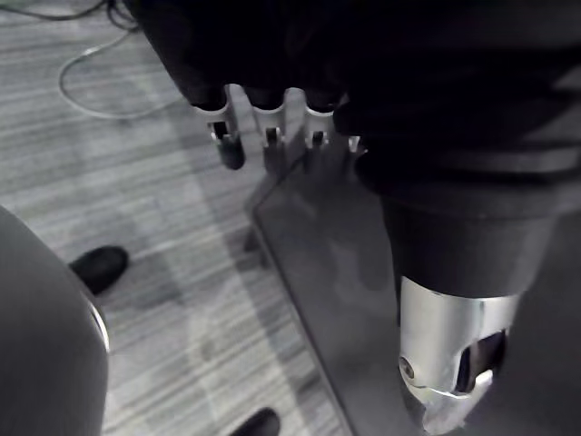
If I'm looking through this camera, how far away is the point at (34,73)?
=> Around 20.5in.
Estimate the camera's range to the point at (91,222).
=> Its depth is about 20.1in.
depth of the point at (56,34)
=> 21.5in.
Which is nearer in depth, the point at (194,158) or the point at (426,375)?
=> The point at (426,375), it seems.
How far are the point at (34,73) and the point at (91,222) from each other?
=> They're about 12.3in apart.
